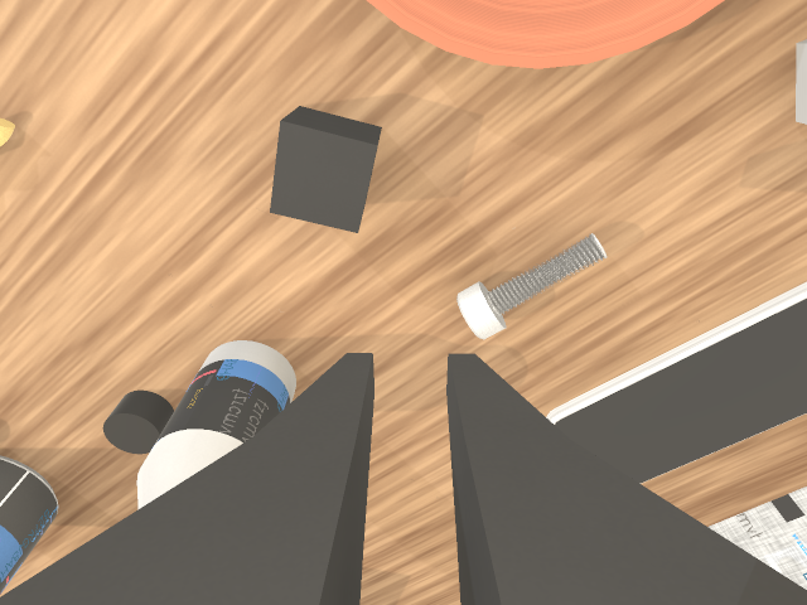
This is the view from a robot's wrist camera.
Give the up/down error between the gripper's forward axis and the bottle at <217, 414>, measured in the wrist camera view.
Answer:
6.7 cm down
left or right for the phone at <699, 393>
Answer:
Right
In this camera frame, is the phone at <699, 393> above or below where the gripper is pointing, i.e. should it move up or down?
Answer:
Down
